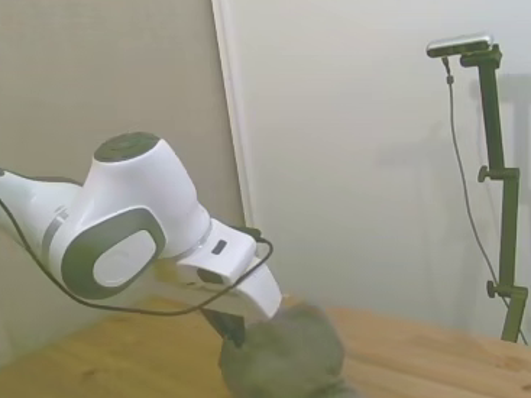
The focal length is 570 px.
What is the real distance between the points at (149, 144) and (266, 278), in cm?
21.0
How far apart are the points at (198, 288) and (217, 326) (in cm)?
9.3
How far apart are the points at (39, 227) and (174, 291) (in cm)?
20.9
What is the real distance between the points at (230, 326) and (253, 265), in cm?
13.7
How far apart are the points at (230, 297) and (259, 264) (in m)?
0.059
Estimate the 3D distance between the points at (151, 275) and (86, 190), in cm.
20.3
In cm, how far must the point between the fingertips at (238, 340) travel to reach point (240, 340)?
1.3
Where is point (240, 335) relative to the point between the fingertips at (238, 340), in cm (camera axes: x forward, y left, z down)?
-1.6, -0.5, -1.2
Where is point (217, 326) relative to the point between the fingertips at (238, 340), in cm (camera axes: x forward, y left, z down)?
-2.8, 2.6, -2.6
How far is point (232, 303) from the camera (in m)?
0.695
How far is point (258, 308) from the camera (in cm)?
67.2
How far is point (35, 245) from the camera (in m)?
0.596
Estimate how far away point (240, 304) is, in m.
0.688
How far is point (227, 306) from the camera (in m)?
0.705
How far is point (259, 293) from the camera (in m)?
0.660
